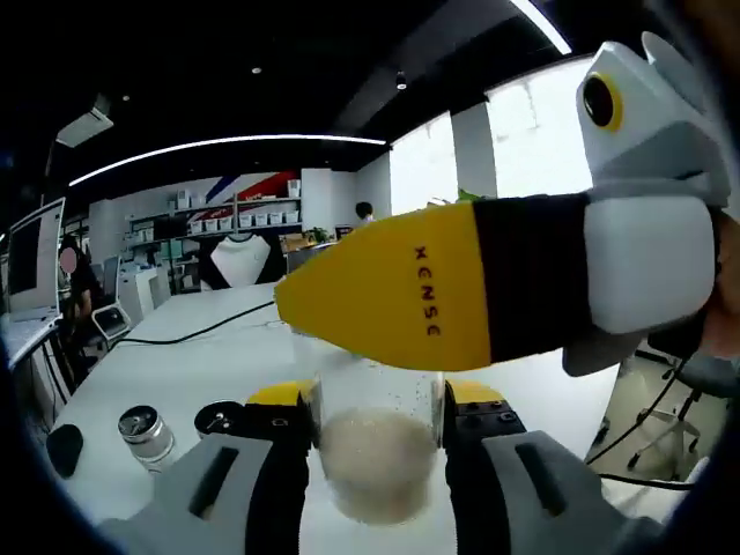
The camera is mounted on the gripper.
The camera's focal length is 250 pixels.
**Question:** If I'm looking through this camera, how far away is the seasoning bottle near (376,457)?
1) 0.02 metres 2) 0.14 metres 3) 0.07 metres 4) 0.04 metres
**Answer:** 3

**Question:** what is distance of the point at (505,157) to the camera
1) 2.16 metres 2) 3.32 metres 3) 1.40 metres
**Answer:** 1

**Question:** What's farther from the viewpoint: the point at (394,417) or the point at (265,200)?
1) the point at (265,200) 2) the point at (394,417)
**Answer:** 1

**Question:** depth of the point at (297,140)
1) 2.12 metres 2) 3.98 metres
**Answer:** 2

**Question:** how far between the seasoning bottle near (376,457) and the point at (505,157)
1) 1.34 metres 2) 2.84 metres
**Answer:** 2

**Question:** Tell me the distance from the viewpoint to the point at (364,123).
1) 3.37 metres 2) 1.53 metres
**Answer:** 1

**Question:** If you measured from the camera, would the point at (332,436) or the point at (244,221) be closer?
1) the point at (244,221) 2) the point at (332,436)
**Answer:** 2

